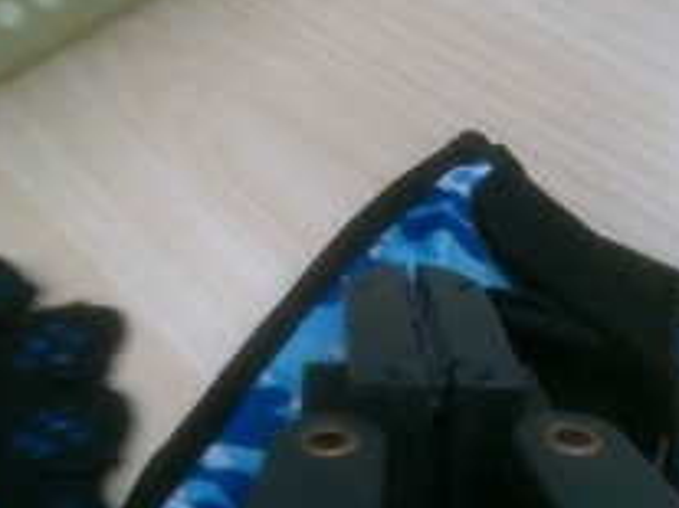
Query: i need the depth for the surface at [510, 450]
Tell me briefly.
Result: Approximately 6.9 centimetres.
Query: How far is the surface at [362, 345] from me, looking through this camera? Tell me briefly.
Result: It's 8.0 centimetres away.
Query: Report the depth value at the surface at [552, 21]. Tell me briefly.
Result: Approximately 26.0 centimetres.
